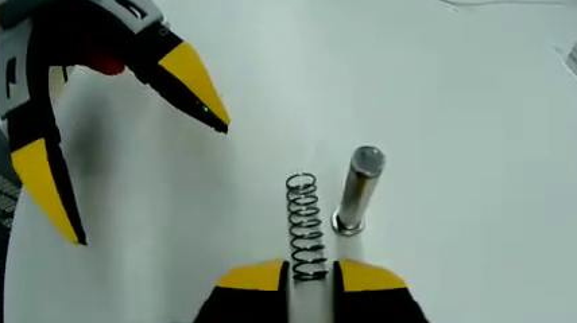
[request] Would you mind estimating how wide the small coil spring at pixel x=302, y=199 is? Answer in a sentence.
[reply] The true width of the small coil spring at pixel x=302, y=199 is 1.7 cm.
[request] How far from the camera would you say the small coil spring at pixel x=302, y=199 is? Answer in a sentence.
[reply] The distance between the lens and the small coil spring at pixel x=302, y=199 is 14.4 cm.
